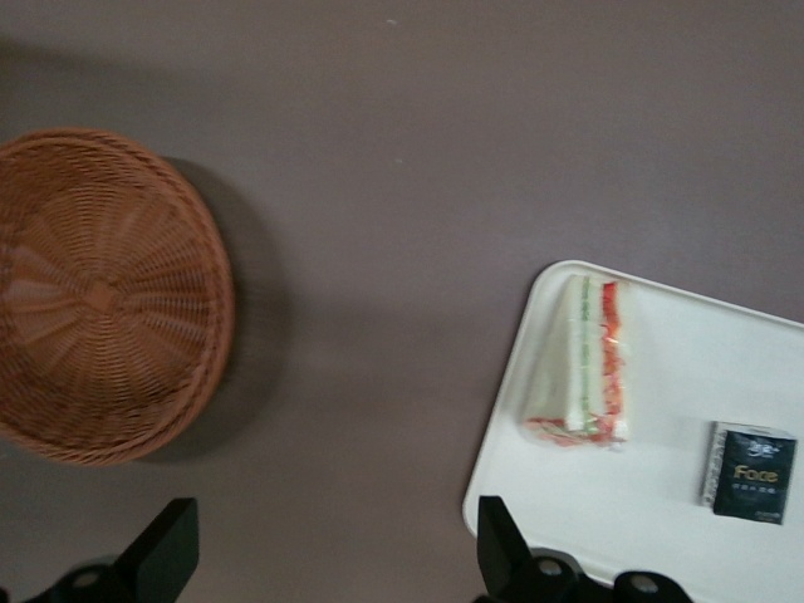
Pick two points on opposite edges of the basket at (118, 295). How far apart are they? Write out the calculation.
Actual size ≈ 28.0 cm
Edge pixels: (117, 135), (117, 462)
Size in the image = 462 - 135 = 327 px
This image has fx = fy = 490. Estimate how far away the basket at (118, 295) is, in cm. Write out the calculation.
Distance = focal length × actual size / size in the image = 490 × 28.0 / 327 = 42.0 cm
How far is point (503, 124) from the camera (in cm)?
42.4
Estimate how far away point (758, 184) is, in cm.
40.3
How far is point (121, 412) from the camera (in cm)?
45.6
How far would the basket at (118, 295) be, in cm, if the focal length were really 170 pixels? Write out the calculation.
Distance = focal length × actual size / size in the image = 170 × 28.0 / 327 = 14.6 cm
